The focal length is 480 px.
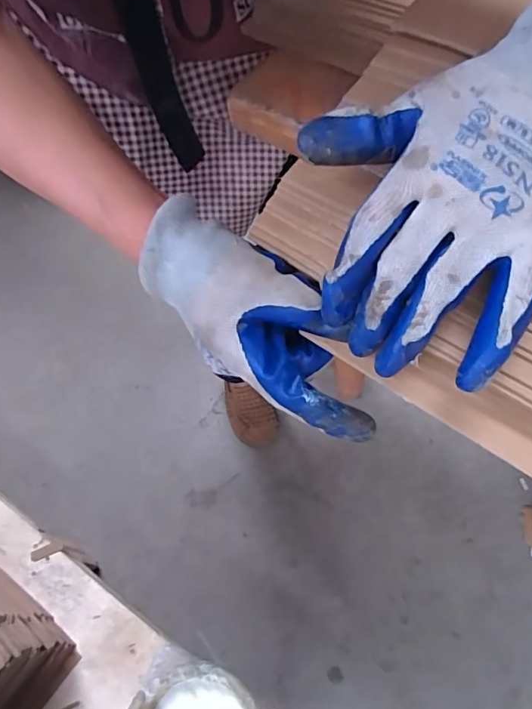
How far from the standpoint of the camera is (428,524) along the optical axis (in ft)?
3.018

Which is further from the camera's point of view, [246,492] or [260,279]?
[246,492]

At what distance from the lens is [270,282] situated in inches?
10.54

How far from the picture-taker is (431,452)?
98.3 centimetres

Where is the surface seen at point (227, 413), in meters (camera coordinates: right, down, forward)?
(-0.083, 0.133, 1.058)

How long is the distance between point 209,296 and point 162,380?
35.36 inches

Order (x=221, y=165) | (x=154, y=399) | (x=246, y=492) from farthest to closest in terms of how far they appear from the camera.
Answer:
(x=154, y=399)
(x=246, y=492)
(x=221, y=165)

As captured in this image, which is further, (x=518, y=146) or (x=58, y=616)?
(x=58, y=616)

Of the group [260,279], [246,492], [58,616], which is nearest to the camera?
[260,279]

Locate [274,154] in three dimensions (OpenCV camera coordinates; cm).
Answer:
(1.2, -24.4, 60.4)

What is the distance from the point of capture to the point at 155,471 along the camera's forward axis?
3.377 ft

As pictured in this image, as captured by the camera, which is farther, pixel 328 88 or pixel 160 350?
pixel 160 350

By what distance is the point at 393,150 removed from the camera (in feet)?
0.798

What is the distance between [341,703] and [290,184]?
868 mm

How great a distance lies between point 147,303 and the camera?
48.53 inches

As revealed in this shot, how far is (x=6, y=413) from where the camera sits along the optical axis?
115.3 centimetres

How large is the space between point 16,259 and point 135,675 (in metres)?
1.112

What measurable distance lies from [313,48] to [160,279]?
0.230 meters

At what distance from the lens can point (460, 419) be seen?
9.75 inches

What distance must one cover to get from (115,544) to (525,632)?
0.796 meters

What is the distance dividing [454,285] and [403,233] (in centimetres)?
3.4

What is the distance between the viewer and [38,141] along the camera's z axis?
0.305 meters

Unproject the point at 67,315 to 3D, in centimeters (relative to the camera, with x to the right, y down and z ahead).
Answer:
(-51.3, -9.8, 129.3)
